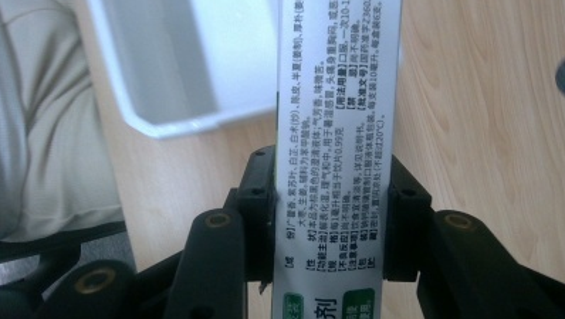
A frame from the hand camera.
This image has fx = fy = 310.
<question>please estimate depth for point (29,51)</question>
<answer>327 mm</answer>
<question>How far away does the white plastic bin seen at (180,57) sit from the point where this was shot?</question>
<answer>309 mm</answer>
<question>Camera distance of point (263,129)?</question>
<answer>319 mm</answer>
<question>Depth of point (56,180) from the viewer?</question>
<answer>339 mm</answer>
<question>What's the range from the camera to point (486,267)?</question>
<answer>58 mm</answer>
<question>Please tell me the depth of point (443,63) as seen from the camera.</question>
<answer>332 mm</answer>
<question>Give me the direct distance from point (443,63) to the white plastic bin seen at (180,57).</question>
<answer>279 mm</answer>
